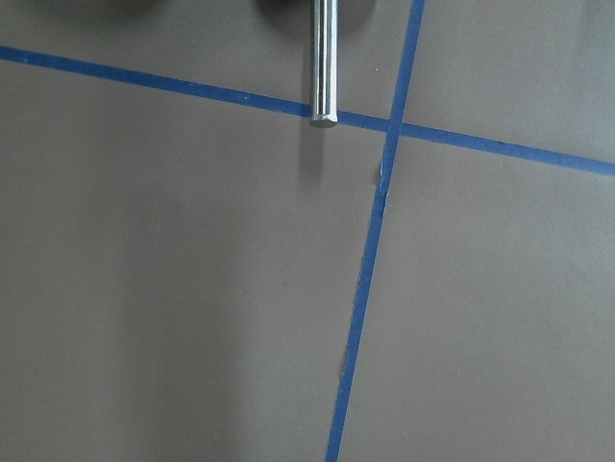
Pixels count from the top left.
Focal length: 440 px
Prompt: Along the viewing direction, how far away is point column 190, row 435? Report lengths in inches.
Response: That's 14.0 inches.

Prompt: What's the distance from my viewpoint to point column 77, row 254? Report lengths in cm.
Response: Estimated at 34.5 centimetres.

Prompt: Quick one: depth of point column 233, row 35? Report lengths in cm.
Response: Point column 233, row 35 sits about 34.2 centimetres away.

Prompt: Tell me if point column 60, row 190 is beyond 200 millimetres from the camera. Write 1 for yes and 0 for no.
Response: 1

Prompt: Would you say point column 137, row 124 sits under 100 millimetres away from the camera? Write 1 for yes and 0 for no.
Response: 0

